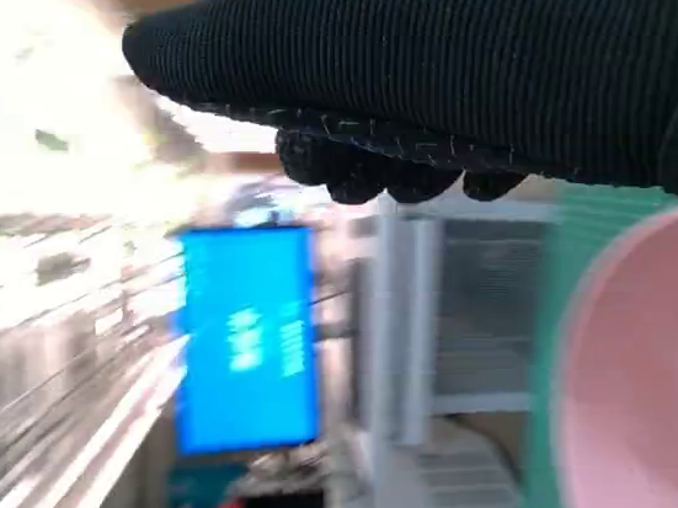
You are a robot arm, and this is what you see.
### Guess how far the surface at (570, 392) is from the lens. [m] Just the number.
0.199

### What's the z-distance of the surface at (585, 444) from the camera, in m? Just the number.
0.198

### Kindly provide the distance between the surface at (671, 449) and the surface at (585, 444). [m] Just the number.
0.031

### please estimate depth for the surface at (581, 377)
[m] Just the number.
0.197

